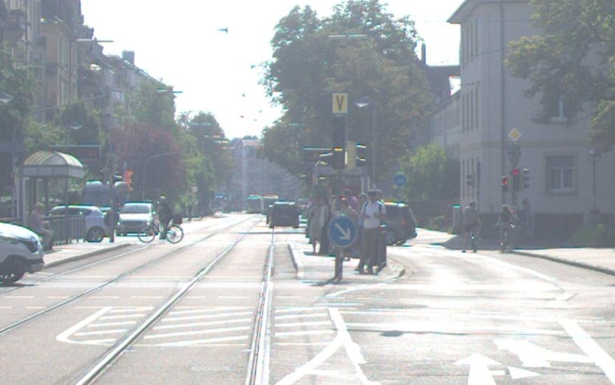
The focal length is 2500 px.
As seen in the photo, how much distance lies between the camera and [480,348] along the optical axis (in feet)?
90.6

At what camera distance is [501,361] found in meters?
25.2

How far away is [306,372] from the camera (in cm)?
2266

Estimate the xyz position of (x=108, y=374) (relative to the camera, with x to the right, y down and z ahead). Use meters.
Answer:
(-1.77, 1.60, 22.26)

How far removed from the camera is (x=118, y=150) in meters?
80.0

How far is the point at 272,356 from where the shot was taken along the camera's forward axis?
24921 millimetres

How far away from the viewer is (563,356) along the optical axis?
86.6 ft

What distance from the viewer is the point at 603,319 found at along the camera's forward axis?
35.1 m

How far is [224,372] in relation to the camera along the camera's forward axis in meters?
22.4

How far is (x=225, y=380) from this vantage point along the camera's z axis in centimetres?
2137
